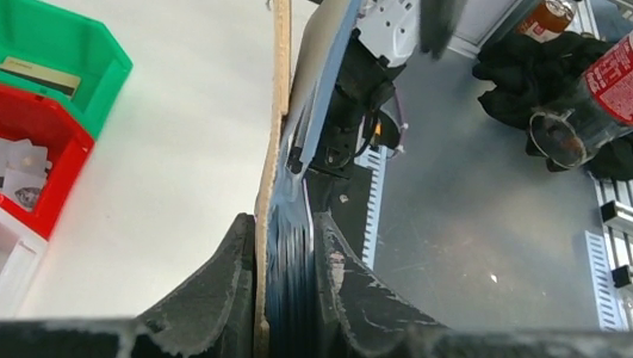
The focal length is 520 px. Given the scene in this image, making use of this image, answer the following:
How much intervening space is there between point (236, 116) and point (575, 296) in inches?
20.48

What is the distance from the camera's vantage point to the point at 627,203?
0.865 m

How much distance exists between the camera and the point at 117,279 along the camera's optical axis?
50.6 cm

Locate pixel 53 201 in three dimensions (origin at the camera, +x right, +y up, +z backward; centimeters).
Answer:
(-25.1, -2.1, -47.9)

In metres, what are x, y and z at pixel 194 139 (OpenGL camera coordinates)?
(-0.149, 0.049, -0.620)

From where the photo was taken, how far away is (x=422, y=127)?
0.783 meters

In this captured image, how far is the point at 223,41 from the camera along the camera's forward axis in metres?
0.721

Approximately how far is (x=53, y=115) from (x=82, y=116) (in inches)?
1.28

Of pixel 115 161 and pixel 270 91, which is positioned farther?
pixel 270 91

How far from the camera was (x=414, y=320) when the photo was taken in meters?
0.080

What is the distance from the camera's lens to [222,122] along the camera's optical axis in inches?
25.54

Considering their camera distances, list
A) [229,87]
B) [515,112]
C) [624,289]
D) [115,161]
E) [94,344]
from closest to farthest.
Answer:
[94,344]
[115,161]
[229,87]
[624,289]
[515,112]

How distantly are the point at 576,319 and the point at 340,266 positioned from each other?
709mm

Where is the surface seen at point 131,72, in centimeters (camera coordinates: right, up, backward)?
(-23.3, 13.4, -63.3)

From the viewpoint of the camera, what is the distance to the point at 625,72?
67.5cm

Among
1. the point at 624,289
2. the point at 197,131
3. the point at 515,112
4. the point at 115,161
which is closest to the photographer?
the point at 115,161

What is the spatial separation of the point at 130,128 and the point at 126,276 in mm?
179

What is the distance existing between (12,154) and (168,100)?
7.49 inches

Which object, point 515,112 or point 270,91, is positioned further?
point 515,112

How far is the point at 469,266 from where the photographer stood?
0.681 m

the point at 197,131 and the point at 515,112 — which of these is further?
the point at 515,112

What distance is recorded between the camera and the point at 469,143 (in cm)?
80.2

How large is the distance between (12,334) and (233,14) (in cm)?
77.2
